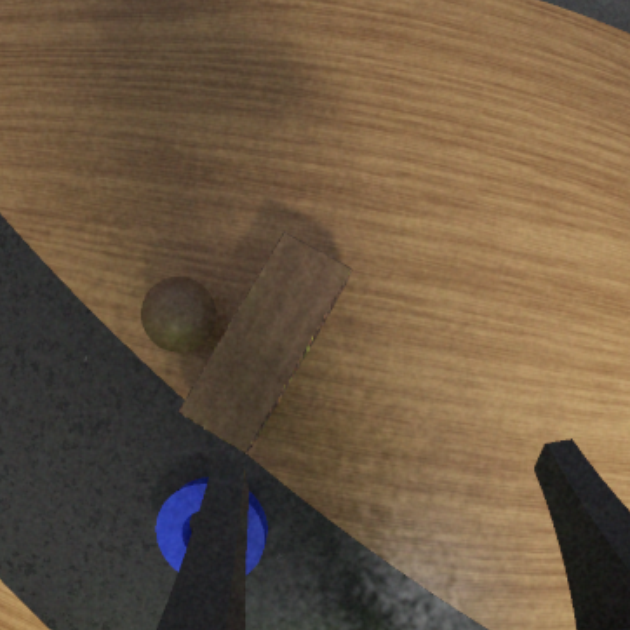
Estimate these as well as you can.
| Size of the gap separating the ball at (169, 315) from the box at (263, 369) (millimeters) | 9mm |
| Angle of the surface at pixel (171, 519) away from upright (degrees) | 90° |
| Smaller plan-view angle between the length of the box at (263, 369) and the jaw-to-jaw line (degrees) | 58° |
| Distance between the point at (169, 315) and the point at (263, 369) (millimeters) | 56mm |
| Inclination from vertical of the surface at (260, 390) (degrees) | 90° |
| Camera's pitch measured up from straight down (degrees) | 7° |
